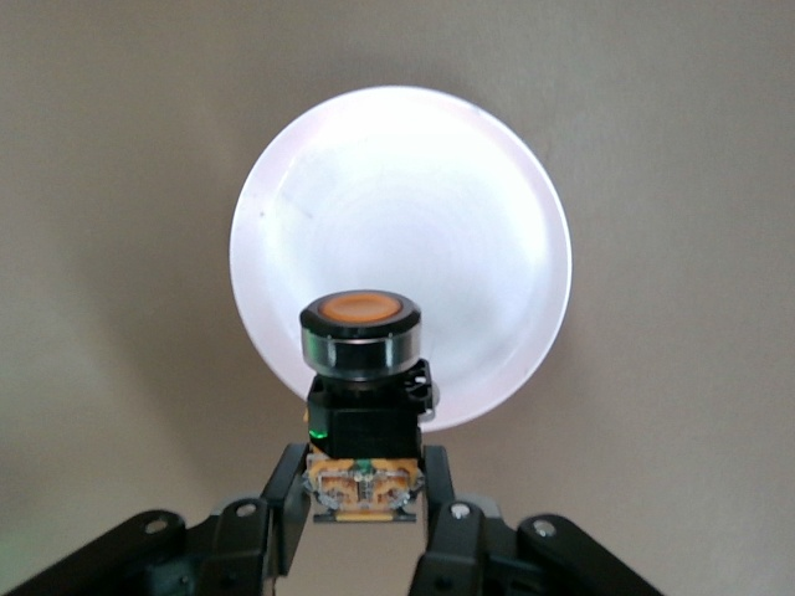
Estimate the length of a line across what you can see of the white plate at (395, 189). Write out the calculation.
Real size ≈ 18.6 cm
Edges: (236, 207), (567, 298)
Size in the image = √((567 − 236)² + (298 − 207)²) = 343 px
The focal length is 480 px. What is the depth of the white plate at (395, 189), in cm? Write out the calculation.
Depth = focal length × real size ÷ size in the image = 480 × 18.6 ÷ 343 = 26.0 cm
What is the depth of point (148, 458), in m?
0.342
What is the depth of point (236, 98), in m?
0.270
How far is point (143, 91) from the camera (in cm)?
27.9
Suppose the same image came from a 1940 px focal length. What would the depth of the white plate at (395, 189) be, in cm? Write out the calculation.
Depth = focal length × real size ÷ size in the image = 1940 × 18.6 ÷ 343 = 105.2 cm
